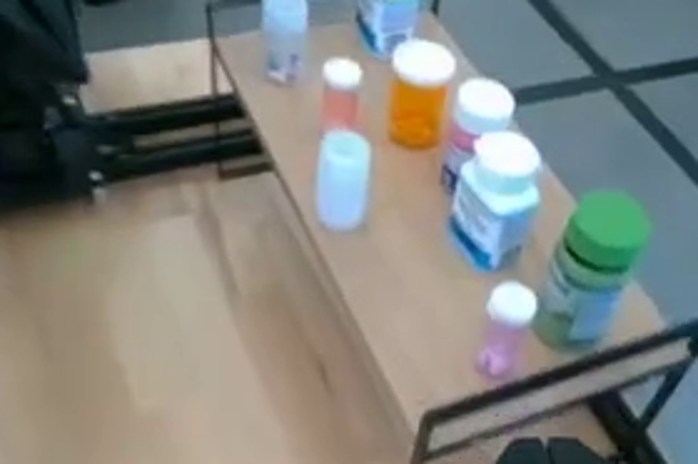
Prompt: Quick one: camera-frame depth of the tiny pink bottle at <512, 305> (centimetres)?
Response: Depth: 44.6 cm.

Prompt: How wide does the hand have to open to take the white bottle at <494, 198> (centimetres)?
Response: My estimate is 5.3 cm.

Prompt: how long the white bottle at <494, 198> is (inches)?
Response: Probably 3.5 in.

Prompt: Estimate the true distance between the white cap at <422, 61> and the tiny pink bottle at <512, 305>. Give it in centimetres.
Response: 22.1 cm or so.

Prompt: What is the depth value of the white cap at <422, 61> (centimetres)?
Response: Maybe 56.5 cm.

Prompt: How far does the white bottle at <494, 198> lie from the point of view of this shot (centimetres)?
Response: Around 49.7 cm.

